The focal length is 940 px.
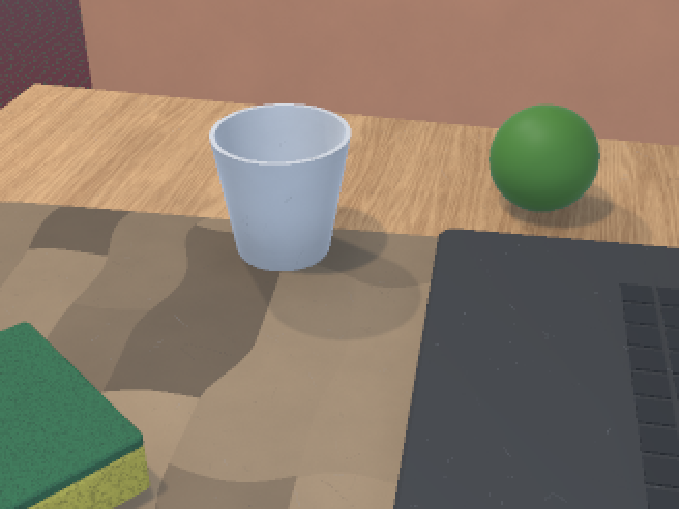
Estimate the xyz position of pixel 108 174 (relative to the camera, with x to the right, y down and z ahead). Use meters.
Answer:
(-0.163, -0.056, 0.654)

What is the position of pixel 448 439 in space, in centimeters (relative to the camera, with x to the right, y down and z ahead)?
(4.8, 8.2, 41.6)

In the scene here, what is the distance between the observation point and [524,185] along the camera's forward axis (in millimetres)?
578

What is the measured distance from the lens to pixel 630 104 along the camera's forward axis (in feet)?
2.64

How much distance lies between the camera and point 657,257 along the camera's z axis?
21.37 inches

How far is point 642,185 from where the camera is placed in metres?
0.64

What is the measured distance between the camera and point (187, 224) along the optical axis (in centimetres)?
59.5

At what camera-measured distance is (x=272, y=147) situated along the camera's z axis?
574 mm

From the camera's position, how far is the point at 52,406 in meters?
0.40

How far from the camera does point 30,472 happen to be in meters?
0.37

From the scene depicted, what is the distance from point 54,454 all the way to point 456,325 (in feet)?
0.70
